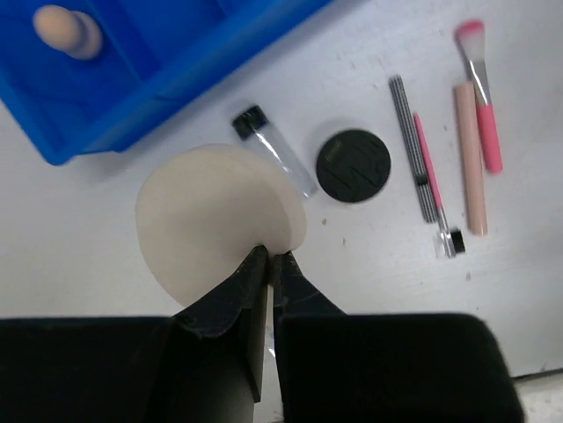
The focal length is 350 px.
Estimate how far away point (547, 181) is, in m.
0.29
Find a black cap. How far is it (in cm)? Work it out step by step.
Location: (252, 119)
Edges: (237, 131), (263, 112)
Span in pixels = sqrt((263 - 237)**2 + (131 - 112)**2) = 32 px
Real span ~ 2.7 cm
Distance = focal length * real span / span in pixels = 350 * 2.7 / 32 = 29.5 cm
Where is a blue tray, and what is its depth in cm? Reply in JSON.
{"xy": [169, 48], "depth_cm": 30.3}
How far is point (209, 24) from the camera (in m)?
0.29
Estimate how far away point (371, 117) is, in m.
0.30
